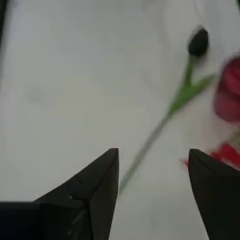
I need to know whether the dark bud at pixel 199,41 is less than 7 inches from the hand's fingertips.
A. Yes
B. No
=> B.
